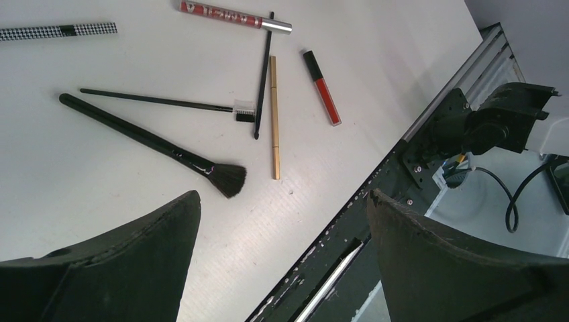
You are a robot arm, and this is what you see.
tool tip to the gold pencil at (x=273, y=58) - 10 inches.
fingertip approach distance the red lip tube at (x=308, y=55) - 10 inches.
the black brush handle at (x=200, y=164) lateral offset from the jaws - 4 inches to the left.
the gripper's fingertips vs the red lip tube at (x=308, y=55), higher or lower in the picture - Lower.
